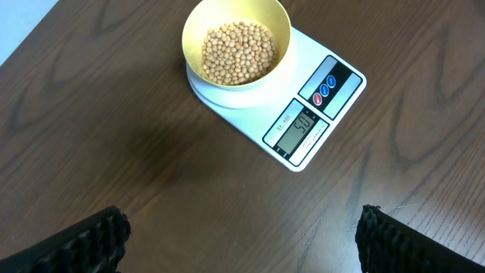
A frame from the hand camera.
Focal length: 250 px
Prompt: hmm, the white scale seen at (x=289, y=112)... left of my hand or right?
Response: Right

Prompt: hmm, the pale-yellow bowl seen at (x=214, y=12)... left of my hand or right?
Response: Left

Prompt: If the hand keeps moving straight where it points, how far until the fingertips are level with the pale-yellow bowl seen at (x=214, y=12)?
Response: Approx. 26 centimetres

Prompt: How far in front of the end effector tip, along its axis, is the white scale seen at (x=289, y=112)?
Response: Approx. 21 centimetres

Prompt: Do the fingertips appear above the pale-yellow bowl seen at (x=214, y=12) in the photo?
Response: No

